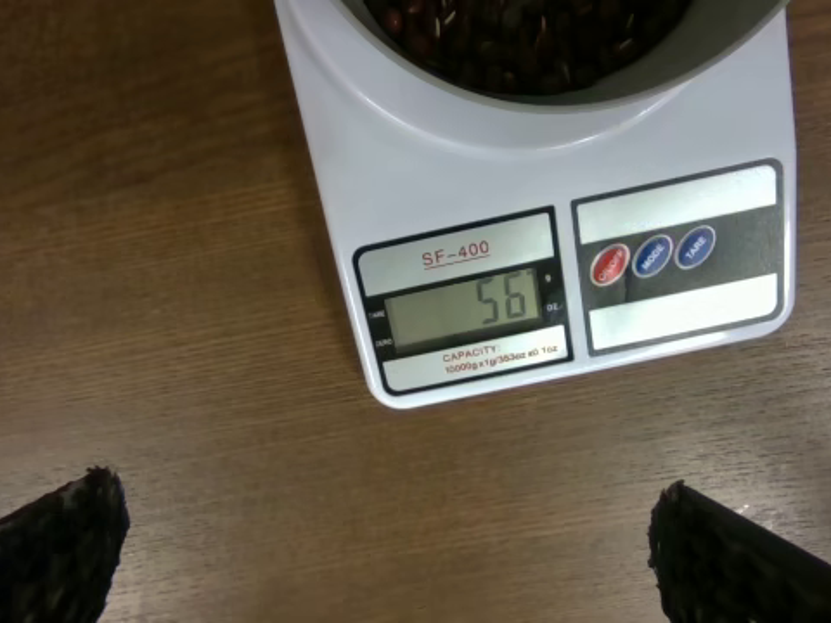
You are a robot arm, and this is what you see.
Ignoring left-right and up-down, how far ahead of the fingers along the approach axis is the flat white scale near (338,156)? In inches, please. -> 4.4 inches
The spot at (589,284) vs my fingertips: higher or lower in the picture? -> Higher
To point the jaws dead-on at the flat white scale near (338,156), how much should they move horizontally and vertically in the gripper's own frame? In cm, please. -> Left: 1.9 centimeters, up: 3.8 centimeters
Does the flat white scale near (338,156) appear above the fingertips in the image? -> Yes
